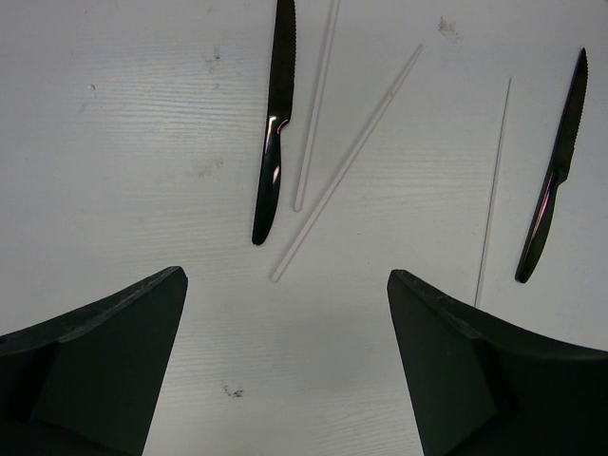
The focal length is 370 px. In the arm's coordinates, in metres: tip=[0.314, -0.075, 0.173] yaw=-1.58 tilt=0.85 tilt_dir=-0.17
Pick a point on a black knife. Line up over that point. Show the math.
Black knife: pixel (558, 170)
Spot straight below the gripper: (261, 247)
Error right in the picture ≈ 0.267 m
Error up in the picture ≈ 0.067 m
Picture right, in the arm's axes = (cos(yaw), sin(yaw)) = (cos(-1.58), sin(-1.58)) = (-0.009, -1.000)
Picture up, in the arm's axes = (-sin(yaw), cos(yaw)) = (1.000, -0.009)
Move = error right × picture right + error up × picture up = 0.267 × (-0.009, -1.000) + 0.067 × (1.000, -0.009) = (0.065, -0.268) m
New position = tip + move = (0.314, -0.075) + (0.065, -0.268) = (0.379, -0.343) m
Distance to move = √(0.065² + (-0.268)²) = 0.276 m
Lined up already (within 0.02 m)? 0.276 ≥ 0.02, so no
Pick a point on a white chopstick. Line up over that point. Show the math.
White chopstick: pixel (395, 85)
Spot straight below the gripper: (261, 247)
Error right in the picture ≈ 0.111 m
Error up in the picture ≈ 0.134 m
Picture right, in the arm's axes = (cos(yaw), sin(yaw)) = (cos(-1.58), sin(-1.58)) = (-0.009, -1.000)
Picture up, in the arm's axes = (-sin(yaw), cos(yaw)) = (1.000, -0.009)
Move = error right × picture right + error up × picture up = 0.111 × (-0.009, -1.000) + 0.134 × (1.000, -0.009) = (0.133, -0.112) m
New position = tip + move = (0.314, -0.075) + (0.133, -0.112) = (0.447, -0.187) m
Distance to move = √(0.133² + (-0.112)²) = 0.174 m
Lined up already (within 0.02 m)? 0.174 ≥ 0.02, so no
